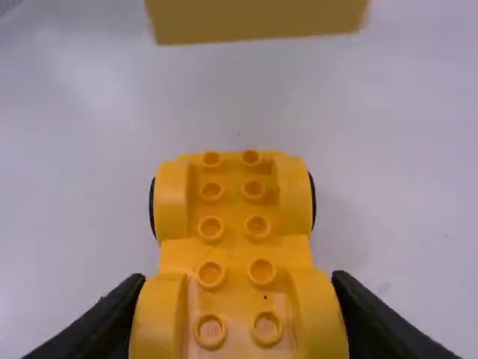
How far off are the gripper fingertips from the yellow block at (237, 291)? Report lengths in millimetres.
5
